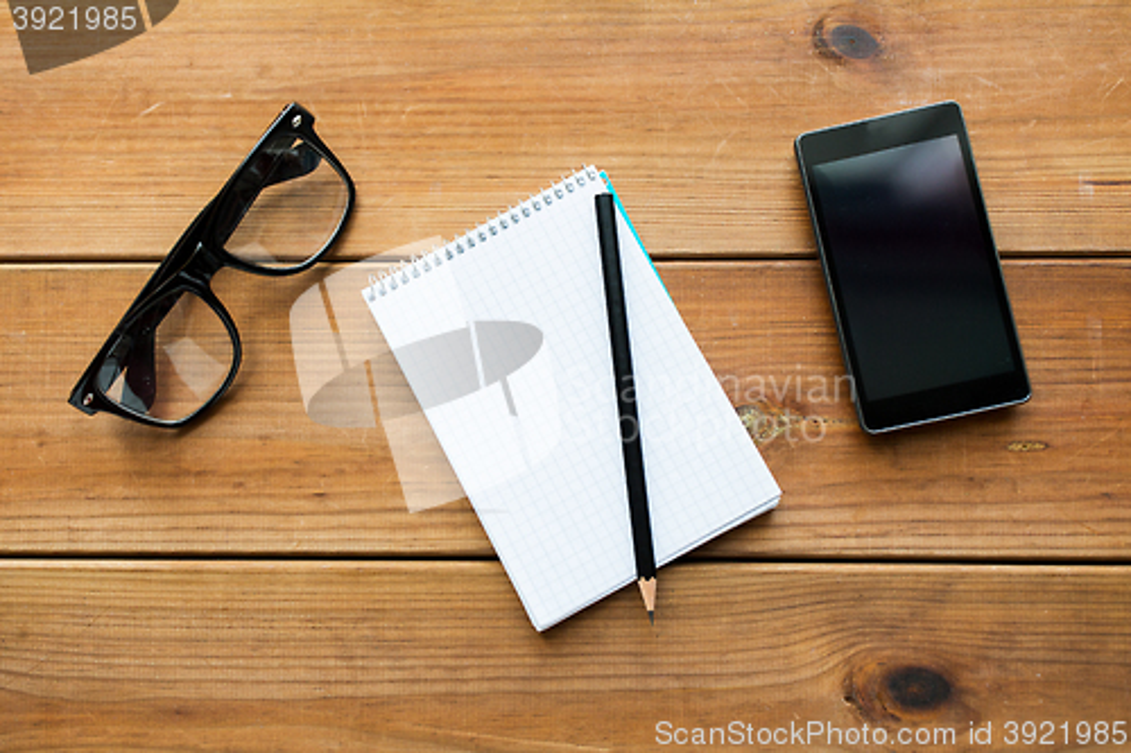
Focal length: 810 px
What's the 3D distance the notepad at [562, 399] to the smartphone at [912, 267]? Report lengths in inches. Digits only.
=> 5.7
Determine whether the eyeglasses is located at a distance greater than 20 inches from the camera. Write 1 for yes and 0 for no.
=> 0
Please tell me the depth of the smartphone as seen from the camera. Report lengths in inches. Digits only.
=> 12.4
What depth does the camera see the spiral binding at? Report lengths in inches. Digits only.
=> 12.9
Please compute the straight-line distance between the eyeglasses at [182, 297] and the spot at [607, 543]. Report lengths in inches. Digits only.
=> 7.8
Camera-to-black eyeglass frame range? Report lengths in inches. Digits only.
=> 12.8
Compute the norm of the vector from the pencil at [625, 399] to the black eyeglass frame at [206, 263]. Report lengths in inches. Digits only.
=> 6.9
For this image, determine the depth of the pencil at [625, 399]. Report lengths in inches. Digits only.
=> 12.4
